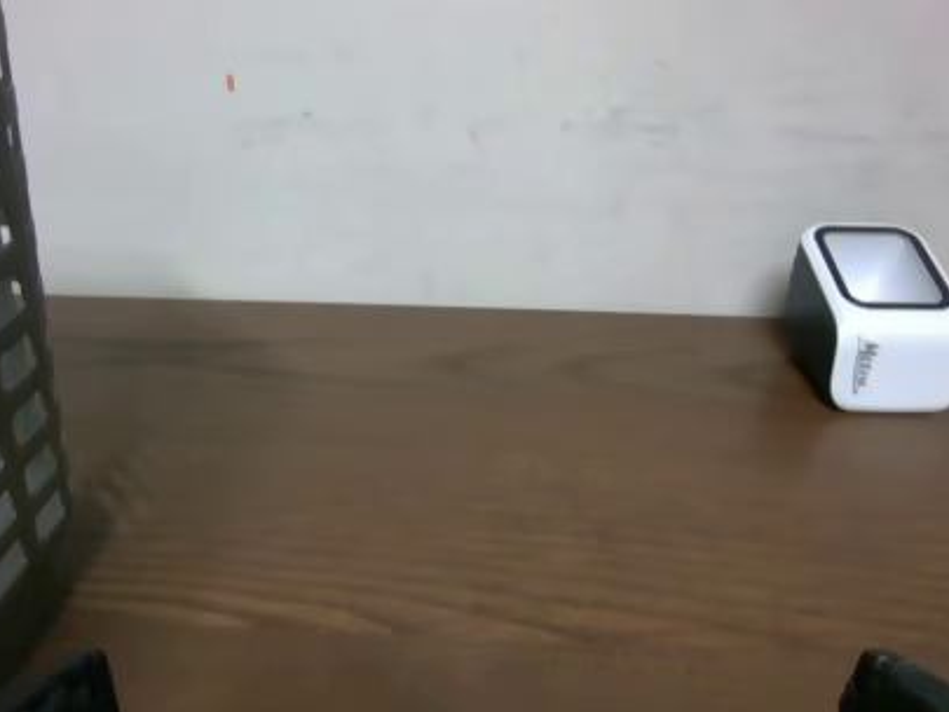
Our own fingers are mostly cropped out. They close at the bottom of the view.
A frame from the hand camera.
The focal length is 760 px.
Operator: tcp to the small white cube along the approach axis, how far
Report lengths in mm. No need to be exact.
Robot: 366 mm
Operator: If I wanted my jaws lined up with the small white cube, how far would I slide sideways? Report lengths in mm. No need to be exact.
Robot: Right: 241 mm
